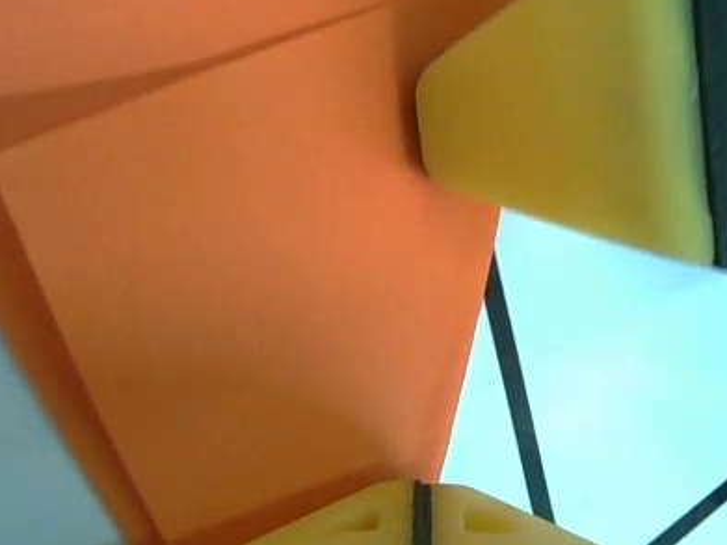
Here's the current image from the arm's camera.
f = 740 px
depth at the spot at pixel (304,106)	8.9 cm
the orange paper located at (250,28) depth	8.5 cm
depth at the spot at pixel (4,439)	7.3 cm
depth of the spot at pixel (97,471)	7.8 cm
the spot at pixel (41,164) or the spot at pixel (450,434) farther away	The spot at pixel (450,434)
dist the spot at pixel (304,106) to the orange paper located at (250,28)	1.1 cm
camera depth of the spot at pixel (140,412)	7.9 cm
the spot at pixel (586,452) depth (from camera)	11.6 cm
